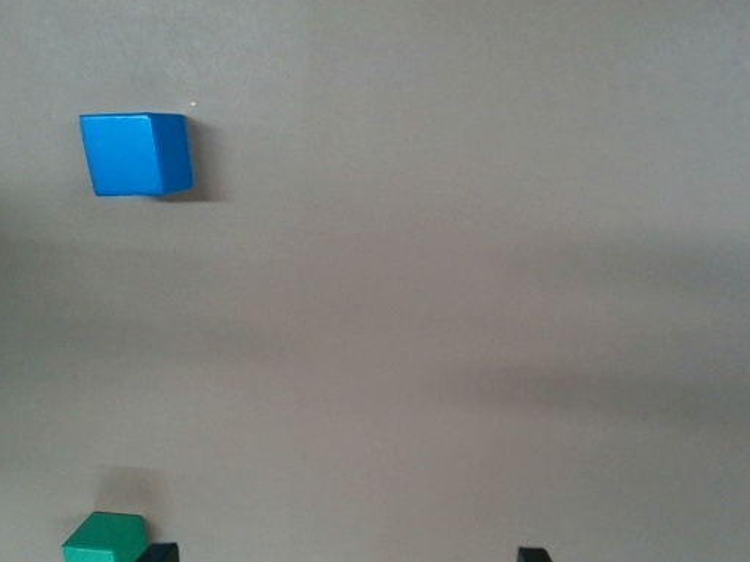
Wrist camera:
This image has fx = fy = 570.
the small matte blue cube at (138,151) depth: 36.0 cm
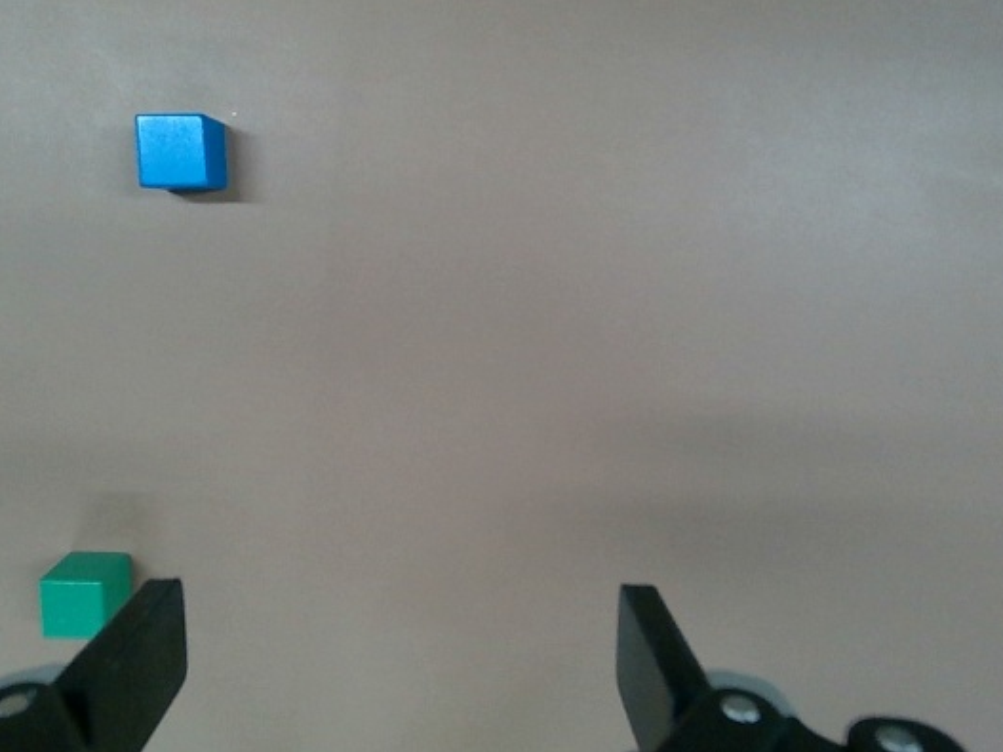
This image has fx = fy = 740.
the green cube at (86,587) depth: 55.9 cm
